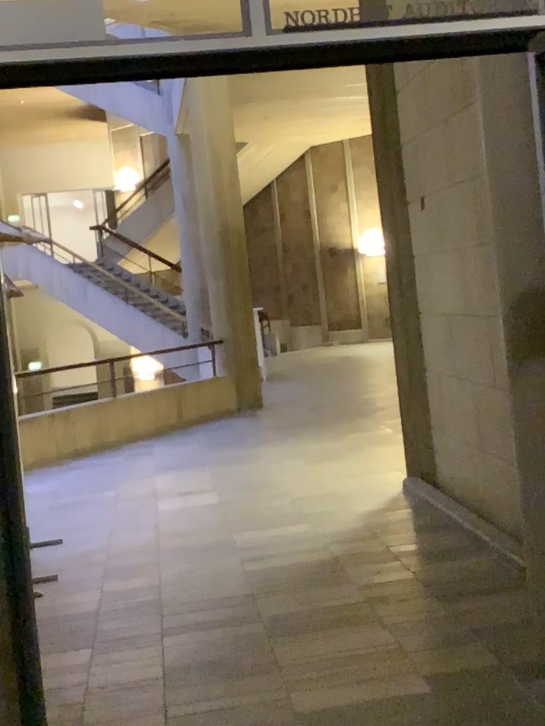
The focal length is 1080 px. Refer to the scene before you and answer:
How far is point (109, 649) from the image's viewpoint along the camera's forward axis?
4.64 metres

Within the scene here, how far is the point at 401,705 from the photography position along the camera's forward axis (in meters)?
3.81

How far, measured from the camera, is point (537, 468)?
160 inches

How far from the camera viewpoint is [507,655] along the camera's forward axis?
4179 mm

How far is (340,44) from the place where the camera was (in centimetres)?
301

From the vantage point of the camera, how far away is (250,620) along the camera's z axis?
485 cm
